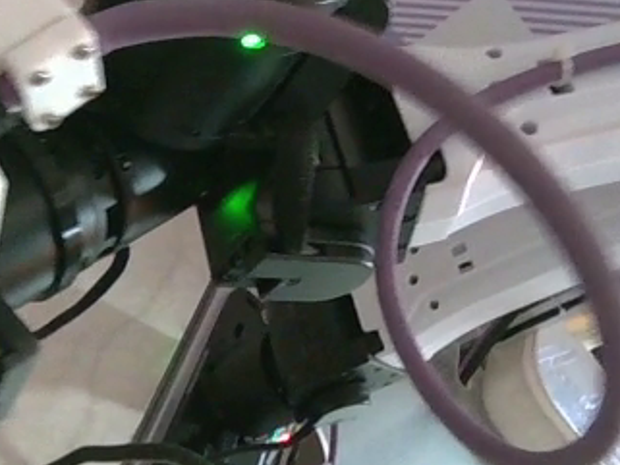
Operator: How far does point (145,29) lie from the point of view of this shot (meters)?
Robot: 0.160 meters.
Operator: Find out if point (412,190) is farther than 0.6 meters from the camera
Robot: No.
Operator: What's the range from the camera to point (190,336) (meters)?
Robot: 0.541 meters.
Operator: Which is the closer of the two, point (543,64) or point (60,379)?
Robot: Point (543,64).
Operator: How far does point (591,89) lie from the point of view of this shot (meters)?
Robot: 0.285 meters.
